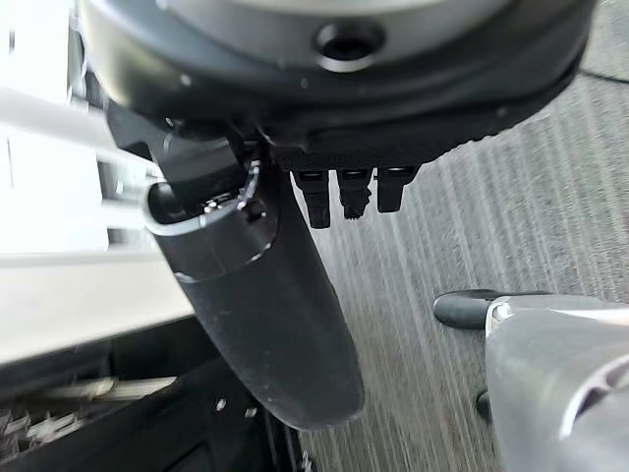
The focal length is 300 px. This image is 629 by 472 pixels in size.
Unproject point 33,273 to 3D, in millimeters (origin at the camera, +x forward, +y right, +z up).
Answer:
(316, -301, -30)

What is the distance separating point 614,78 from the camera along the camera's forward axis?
0.440 metres

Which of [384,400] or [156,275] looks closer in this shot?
[156,275]

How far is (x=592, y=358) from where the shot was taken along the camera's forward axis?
157 mm

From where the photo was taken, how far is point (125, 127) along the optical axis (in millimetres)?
55

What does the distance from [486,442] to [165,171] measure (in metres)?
0.675

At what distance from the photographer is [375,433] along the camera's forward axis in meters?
0.604

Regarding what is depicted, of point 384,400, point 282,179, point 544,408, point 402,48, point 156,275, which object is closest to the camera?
point 402,48

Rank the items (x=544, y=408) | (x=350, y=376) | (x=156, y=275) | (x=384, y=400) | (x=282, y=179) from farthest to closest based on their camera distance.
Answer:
(x=384, y=400) → (x=156, y=275) → (x=544, y=408) → (x=350, y=376) → (x=282, y=179)

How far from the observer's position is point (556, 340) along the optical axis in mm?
191

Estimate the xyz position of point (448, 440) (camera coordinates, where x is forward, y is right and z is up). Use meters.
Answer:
(0.548, 0.247, -0.359)

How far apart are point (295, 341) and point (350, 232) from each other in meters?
0.551

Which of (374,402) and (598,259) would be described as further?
(374,402)

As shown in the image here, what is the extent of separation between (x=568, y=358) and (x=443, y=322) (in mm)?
384

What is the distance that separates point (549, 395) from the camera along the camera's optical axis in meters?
0.160

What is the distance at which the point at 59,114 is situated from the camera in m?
0.343

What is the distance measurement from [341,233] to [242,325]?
56.2 cm

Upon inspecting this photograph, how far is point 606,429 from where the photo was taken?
0.130m

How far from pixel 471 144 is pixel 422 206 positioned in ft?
0.434

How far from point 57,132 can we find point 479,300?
62.4 centimetres

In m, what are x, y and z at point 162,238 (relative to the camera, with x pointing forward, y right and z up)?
(0.060, -0.031, 0.002)

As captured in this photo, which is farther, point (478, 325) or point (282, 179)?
point (478, 325)

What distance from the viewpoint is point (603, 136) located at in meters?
0.450
